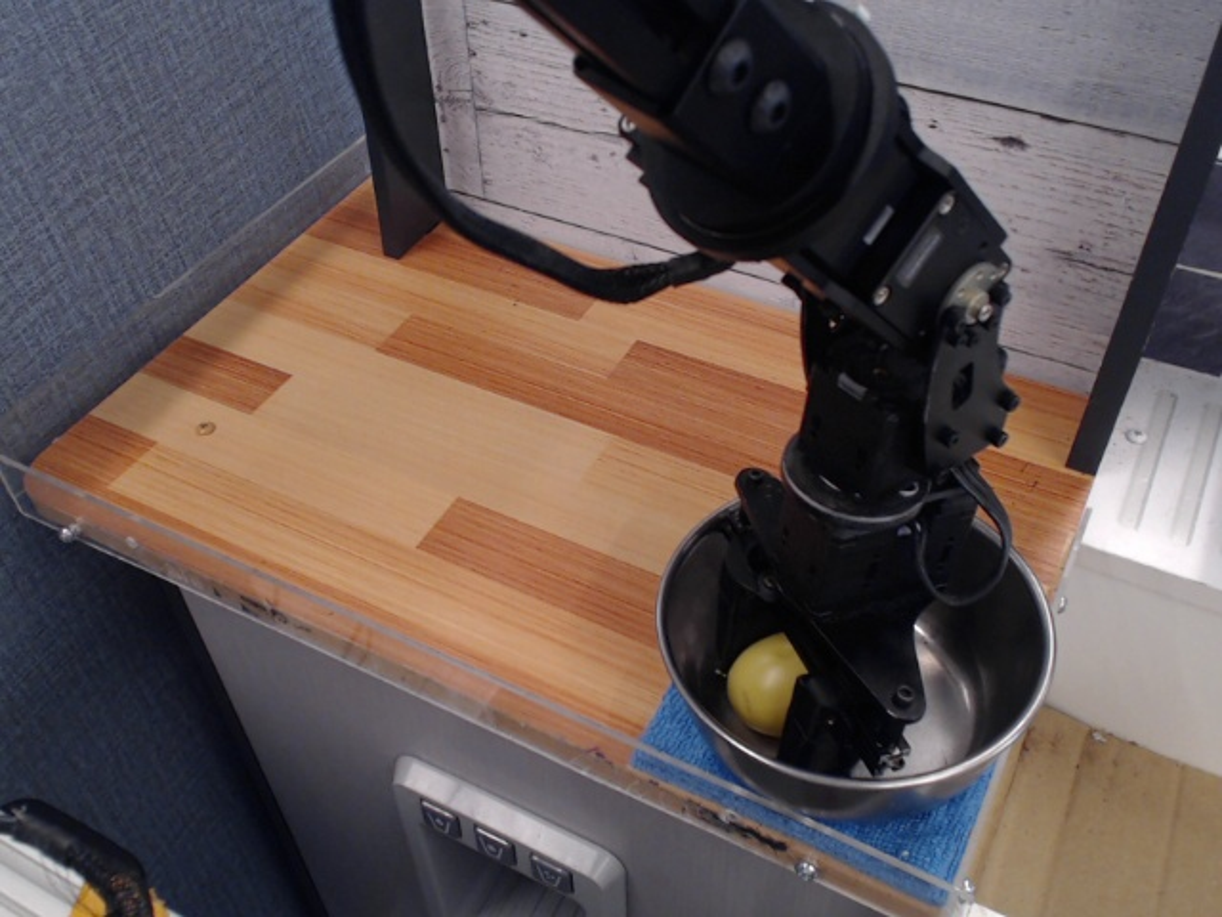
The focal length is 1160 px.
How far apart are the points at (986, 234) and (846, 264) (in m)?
0.040
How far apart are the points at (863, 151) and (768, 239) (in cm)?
2.2
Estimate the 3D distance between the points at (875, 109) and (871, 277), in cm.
4.8
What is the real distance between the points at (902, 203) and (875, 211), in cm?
1.3
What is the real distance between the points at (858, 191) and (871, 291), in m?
0.044
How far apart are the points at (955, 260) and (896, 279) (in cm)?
1.9
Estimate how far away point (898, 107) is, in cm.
20.2
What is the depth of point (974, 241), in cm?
25.2
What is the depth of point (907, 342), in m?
0.260
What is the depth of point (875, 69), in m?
0.201
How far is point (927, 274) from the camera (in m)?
0.247
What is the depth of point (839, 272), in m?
0.236
